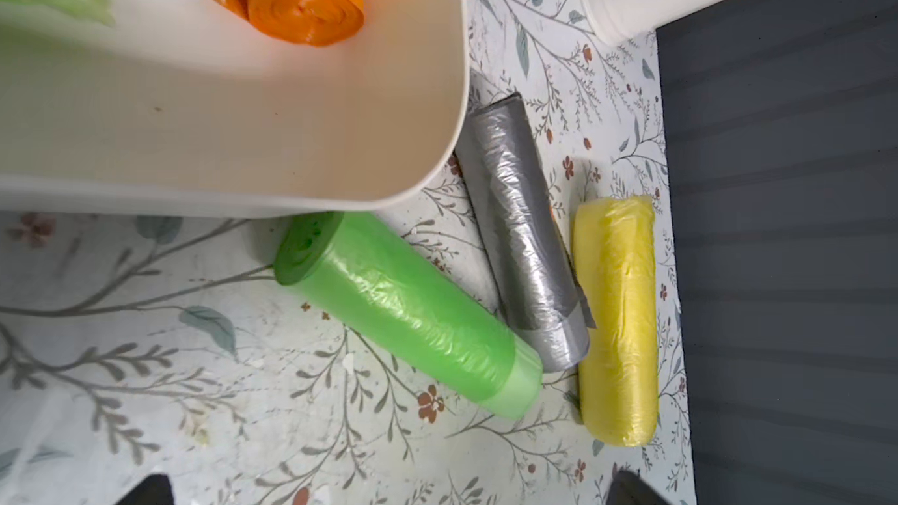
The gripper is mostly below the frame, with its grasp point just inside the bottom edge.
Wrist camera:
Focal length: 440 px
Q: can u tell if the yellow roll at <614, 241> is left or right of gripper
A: Right.
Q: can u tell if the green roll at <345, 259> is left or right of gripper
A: Left.
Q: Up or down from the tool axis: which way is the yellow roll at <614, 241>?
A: Down.
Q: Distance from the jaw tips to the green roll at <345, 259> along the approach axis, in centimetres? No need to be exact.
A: Around 7 centimetres.
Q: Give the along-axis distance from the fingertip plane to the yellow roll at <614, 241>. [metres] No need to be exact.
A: Around 0.20 metres.
